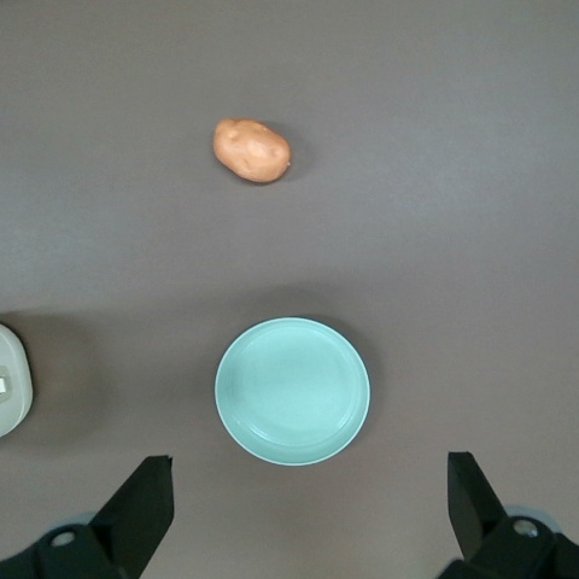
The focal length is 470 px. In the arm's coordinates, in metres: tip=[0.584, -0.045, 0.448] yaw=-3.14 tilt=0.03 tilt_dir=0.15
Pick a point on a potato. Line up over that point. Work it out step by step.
Potato: at (246, 145)
Going straight down, the gripper lands at: (350, 285)
Gap right in the image ≈ -0.113 m
Gap up in the image ≈ 0.169 m
Image right, in the arm's axes = (cos(yaw), sin(yaw)) = (cos(-3.14), sin(-3.14)) = (-1.000, -0.002)
Image up, in the arm's axes = (-sin(yaw), cos(yaw)) = (0.002, -1.000)
Move = gap right · image right + gap up · image up = -0.113 · (-1.000, -0.002) + 0.169 · (0.002, -1.000) = (0.113, -0.169) m
Target = tip + move = (0.584, -0.045) + (0.113, -0.169) = (0.697, -0.214) m
Distance to move = √(0.113² + (-0.169)²) = 0.203 m
Already lined up (within 0.02 m)? 0.203 ≥ 0.02, so no
